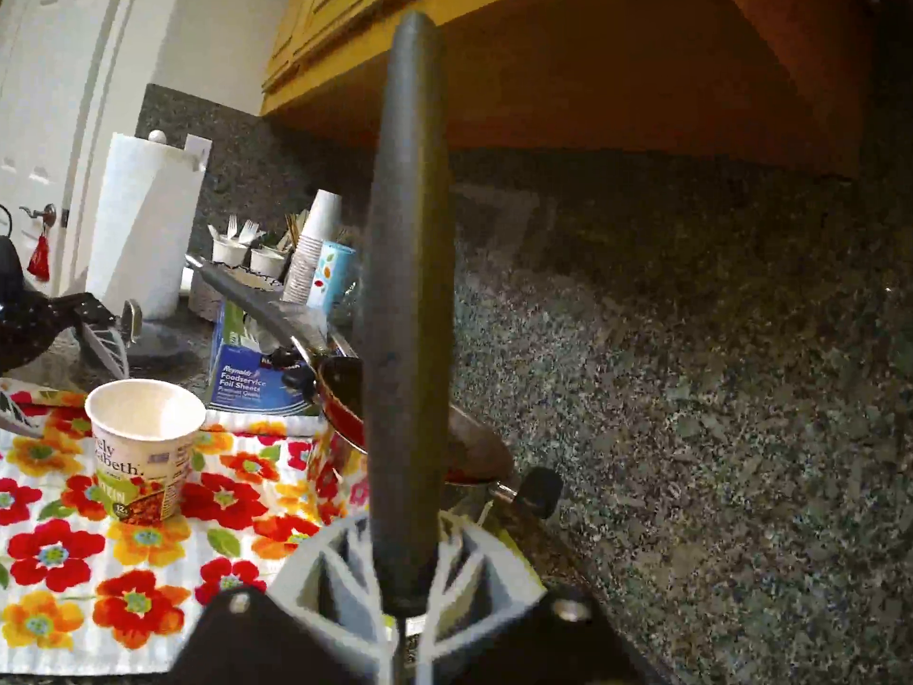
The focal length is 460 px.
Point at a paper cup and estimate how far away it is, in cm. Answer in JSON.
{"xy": [137, 440], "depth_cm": 31.6}
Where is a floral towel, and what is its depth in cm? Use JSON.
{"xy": [7, 568], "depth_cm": 26.8}
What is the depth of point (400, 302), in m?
0.082
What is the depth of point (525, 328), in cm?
63.1
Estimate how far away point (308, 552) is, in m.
0.093
